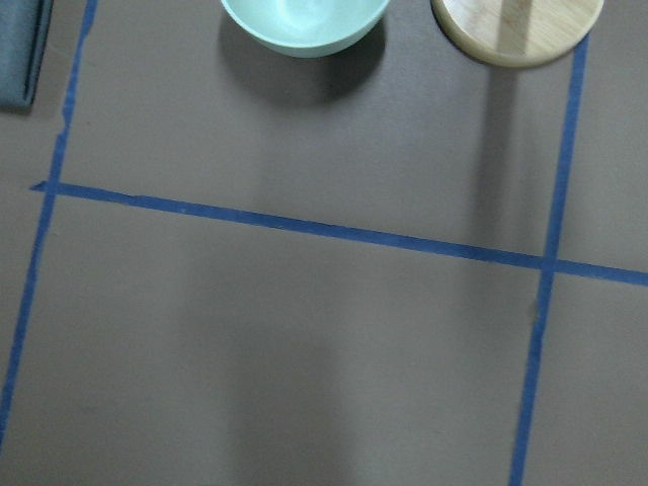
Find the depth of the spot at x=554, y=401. ~34.8 cm.
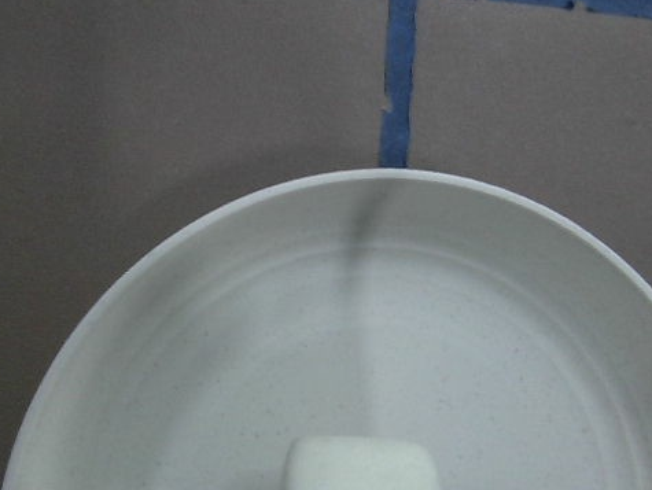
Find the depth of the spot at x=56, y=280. ~18.8 cm.
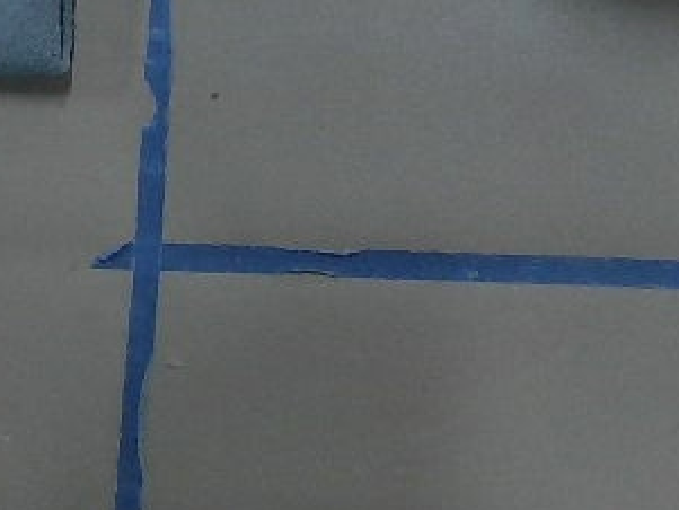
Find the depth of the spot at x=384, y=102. ~36.3 cm.
